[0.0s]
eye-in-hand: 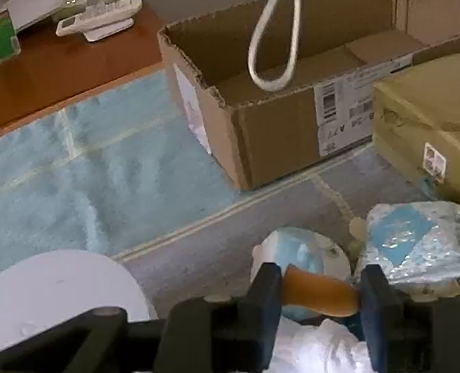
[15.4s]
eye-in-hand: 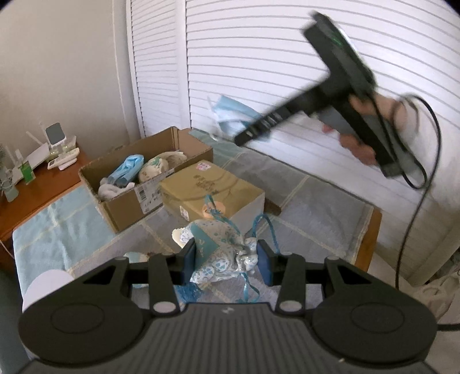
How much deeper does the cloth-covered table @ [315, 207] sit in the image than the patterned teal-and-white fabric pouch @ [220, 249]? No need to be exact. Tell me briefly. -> The cloth-covered table @ [315, 207] is 22 cm farther back.
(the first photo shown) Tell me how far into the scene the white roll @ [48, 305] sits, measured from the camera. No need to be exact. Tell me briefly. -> 21 cm.
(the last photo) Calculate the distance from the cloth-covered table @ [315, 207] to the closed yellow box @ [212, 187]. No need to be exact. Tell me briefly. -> approx 19 cm
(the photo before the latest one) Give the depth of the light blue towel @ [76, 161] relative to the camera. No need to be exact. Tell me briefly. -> Maybe 40 cm.
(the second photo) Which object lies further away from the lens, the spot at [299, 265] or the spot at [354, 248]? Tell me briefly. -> The spot at [354, 248], by depth.
